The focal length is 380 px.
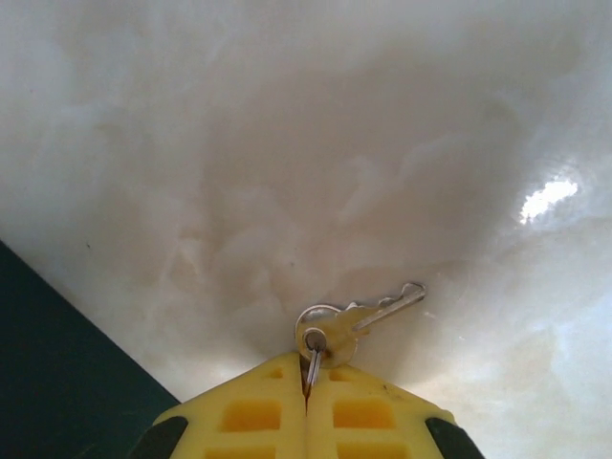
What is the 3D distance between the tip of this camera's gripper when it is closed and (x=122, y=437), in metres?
0.050

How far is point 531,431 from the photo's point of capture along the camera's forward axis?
8.7cm

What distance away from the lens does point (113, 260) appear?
0.290 feet

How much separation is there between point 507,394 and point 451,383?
1.2 cm

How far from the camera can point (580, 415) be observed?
8.2cm

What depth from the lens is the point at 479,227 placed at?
0.067 meters

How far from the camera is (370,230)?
0.071 metres

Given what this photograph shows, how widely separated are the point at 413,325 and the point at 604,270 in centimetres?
3.6

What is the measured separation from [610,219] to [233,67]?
0.219 feet

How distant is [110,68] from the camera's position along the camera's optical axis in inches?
2.59

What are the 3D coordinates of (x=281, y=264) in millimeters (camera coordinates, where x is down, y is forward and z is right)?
(6, 79, -5)

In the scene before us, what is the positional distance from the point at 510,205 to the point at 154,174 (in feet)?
0.217

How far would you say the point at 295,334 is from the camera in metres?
0.088

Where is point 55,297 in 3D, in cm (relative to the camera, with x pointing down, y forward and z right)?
(1.7, 9.8, -6.6)

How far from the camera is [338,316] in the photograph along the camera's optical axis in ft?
0.273

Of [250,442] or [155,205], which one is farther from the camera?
[155,205]

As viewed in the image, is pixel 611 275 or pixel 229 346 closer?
pixel 611 275

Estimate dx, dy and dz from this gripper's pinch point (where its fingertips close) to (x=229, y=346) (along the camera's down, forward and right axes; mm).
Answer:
(-7, 2, -20)

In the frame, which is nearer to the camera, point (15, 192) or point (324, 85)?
point (324, 85)

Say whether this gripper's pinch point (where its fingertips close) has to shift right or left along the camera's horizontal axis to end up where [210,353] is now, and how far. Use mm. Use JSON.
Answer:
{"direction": "left", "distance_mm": 25}

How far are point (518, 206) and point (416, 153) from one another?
0.020 meters

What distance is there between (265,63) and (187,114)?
0.056ft

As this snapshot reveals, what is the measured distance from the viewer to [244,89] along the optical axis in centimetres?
6.3

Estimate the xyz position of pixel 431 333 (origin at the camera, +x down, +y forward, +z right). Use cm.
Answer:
(2.1, 8.0, 2.7)
